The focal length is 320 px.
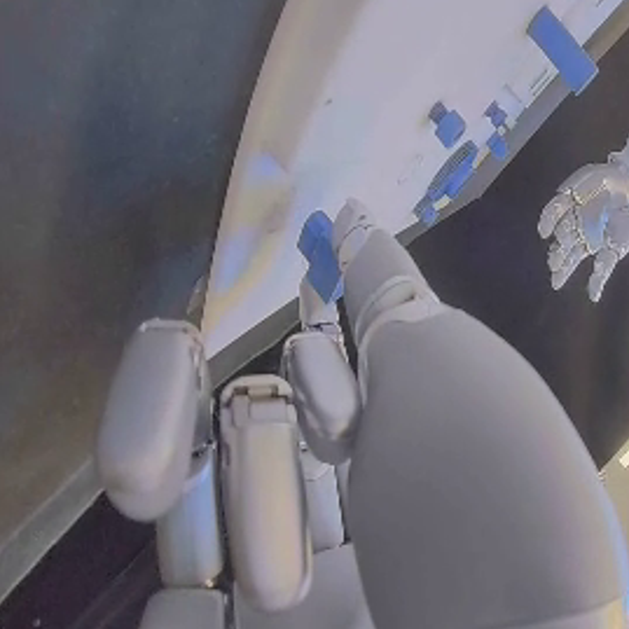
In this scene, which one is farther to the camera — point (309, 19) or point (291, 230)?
point (291, 230)

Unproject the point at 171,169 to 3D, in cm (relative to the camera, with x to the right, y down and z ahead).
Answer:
(-4.0, -3.2, 8.2)

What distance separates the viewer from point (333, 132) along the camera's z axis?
0.09m

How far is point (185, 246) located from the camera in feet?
0.36

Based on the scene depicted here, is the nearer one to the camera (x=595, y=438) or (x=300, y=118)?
(x=300, y=118)

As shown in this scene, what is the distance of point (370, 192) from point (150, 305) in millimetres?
134

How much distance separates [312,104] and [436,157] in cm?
18.7

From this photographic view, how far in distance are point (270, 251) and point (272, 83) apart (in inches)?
3.10

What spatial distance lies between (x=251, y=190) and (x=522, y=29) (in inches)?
5.47

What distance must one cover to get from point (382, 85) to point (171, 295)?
0.10 metres

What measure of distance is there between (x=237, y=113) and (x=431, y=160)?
0.18m

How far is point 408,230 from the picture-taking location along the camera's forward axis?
1.278 feet

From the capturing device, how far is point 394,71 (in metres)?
0.08

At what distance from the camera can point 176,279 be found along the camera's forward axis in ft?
0.39

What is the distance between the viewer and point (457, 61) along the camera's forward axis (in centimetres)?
10.2

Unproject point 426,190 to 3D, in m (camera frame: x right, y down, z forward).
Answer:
(0.103, -0.097, 0.280)

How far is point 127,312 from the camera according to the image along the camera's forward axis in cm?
10.6

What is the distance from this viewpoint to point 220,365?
0.747ft

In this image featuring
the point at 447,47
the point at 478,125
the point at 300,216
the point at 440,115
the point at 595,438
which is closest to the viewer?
the point at 447,47

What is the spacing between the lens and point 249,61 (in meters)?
0.07

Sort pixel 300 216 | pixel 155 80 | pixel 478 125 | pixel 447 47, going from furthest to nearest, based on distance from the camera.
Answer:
pixel 478 125, pixel 300 216, pixel 447 47, pixel 155 80

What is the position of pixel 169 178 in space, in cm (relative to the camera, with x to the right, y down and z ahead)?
(-4.1, -3.0, 8.4)

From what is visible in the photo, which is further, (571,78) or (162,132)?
(571,78)
